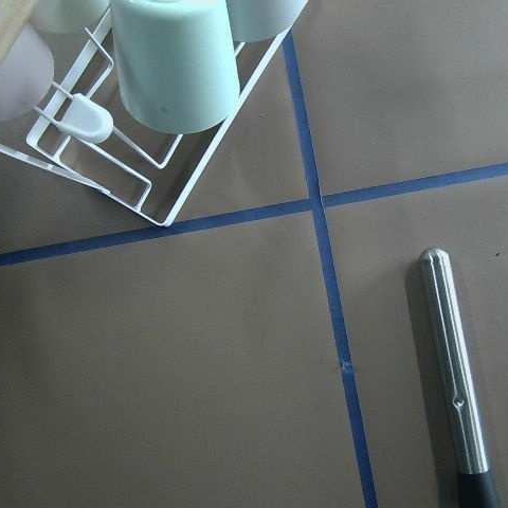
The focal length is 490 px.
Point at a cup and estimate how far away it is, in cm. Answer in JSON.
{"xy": [175, 53], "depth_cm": 26.4}
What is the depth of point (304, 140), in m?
0.401
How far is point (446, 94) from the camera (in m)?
0.401
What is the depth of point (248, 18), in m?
0.303
